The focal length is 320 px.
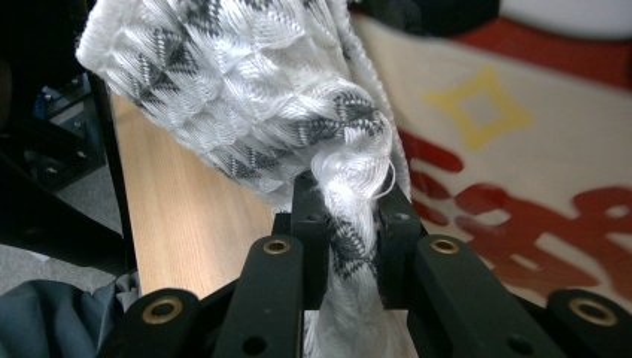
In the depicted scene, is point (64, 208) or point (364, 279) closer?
point (364, 279)

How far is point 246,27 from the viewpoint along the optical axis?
7.6cm

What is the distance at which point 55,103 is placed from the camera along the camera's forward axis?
1359mm

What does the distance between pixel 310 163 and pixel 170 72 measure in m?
0.045

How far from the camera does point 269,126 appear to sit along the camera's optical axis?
0.284 ft

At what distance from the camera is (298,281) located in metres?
0.062

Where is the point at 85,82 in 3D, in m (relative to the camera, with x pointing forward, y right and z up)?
(1.345, -0.958, 0.409)

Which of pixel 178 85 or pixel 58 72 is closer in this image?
pixel 178 85

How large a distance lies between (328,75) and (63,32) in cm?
138.2

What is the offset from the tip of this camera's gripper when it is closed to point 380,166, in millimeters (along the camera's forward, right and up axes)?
(-29, 8, 12)

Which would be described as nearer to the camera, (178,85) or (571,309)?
(571,309)

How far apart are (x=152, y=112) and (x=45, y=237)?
32.2cm

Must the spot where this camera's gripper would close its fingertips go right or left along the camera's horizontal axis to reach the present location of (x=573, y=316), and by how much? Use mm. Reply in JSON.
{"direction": "right", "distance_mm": 35}

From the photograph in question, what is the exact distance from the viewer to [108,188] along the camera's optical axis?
3.724 ft

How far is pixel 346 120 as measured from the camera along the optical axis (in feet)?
0.266

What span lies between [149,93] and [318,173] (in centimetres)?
5.2

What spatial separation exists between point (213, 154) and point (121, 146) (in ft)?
0.756

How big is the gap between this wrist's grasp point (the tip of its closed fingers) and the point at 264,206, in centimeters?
11.9

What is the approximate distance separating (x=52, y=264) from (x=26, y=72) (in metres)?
0.693

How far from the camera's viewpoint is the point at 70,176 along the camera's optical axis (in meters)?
1.186

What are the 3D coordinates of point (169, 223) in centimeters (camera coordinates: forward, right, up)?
(24.1, -10.8, -3.2)

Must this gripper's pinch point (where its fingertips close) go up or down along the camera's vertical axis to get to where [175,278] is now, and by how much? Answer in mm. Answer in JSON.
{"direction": "down", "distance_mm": 60}

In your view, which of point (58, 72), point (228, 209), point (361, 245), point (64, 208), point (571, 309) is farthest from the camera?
point (58, 72)

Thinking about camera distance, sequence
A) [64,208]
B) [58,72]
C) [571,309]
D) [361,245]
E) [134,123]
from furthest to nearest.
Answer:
[58,72]
[64,208]
[134,123]
[361,245]
[571,309]

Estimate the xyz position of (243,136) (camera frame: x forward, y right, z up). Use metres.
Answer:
(0.092, -0.020, 0.012)

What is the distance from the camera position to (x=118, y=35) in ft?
0.268

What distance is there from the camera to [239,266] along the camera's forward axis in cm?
21.4
